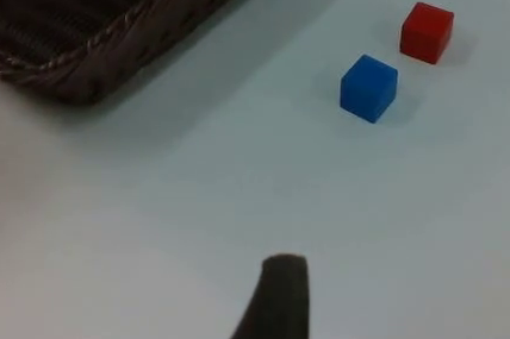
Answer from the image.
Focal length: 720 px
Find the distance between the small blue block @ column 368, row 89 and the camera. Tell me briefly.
About 48.2 cm.
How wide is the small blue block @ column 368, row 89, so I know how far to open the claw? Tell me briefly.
3.9 cm
